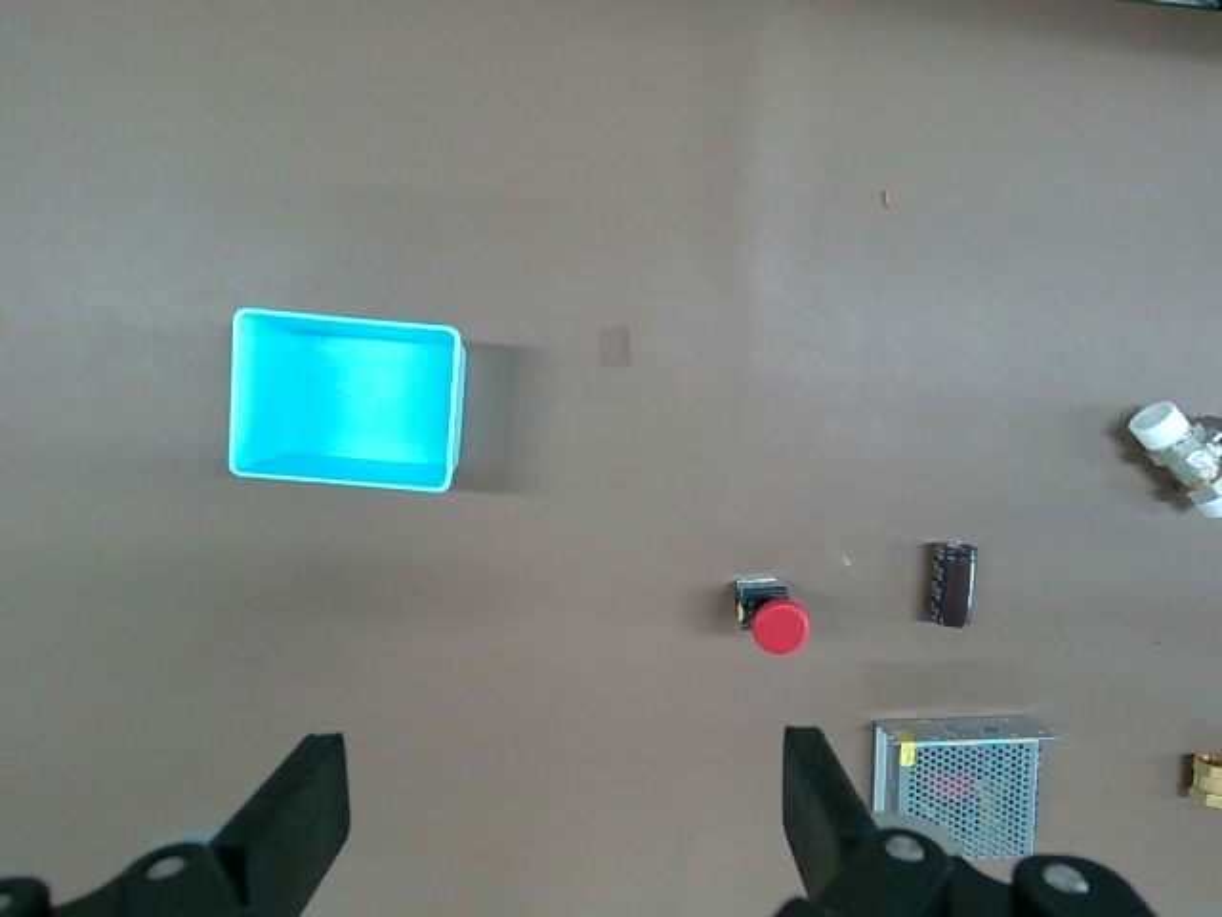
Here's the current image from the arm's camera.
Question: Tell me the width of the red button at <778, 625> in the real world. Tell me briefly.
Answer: Something like 3.9 cm.

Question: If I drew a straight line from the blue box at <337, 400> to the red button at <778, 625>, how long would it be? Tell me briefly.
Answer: Close to 35.7 cm.

